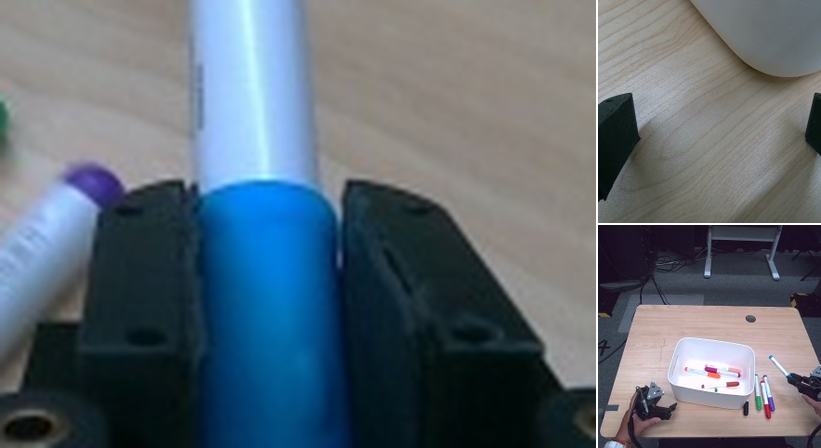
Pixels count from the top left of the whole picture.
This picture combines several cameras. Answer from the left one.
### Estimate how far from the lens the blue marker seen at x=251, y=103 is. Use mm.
112 mm

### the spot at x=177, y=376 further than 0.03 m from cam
yes

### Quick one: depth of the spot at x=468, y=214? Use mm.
208 mm

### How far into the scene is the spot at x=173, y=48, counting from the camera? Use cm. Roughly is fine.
23 cm

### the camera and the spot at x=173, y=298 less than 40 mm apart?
no

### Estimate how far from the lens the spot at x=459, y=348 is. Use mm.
76 mm

